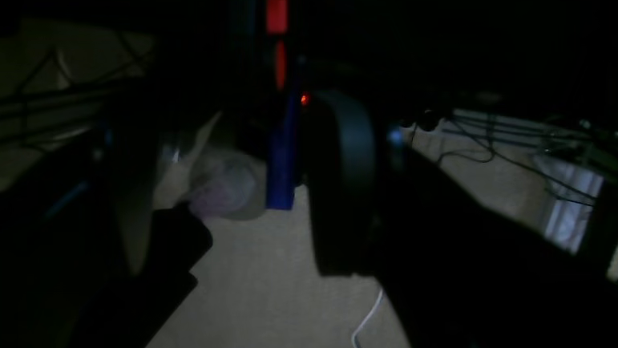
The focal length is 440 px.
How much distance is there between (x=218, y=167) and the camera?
1.071 m

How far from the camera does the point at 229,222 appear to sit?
1.212m

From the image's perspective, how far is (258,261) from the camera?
1229 mm

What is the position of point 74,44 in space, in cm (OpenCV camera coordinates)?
(-57.3, -31.7, 97.4)

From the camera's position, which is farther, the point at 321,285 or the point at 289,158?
the point at 321,285

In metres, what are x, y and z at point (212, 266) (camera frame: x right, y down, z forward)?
(-0.288, 0.271, 1.272)

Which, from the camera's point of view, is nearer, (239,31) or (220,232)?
(239,31)

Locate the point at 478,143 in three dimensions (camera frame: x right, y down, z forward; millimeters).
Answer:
(354, -67, 996)

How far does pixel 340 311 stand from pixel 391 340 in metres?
0.142

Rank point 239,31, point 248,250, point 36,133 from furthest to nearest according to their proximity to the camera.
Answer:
point 248,250 → point 36,133 → point 239,31

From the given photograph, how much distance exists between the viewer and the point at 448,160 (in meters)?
1.021

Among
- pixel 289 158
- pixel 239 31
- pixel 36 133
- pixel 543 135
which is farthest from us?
pixel 543 135

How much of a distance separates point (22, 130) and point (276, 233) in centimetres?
76.8

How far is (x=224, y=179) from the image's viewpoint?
1076 mm

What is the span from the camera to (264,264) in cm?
122.7

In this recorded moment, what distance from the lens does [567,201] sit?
98.1cm

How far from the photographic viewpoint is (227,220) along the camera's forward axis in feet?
3.978

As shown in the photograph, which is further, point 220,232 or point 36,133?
point 220,232

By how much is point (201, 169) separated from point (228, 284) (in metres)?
0.386

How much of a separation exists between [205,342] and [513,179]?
0.979m

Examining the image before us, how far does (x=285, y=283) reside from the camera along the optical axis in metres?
1.228

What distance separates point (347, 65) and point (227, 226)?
104.9 cm

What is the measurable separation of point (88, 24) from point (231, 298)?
1149 mm
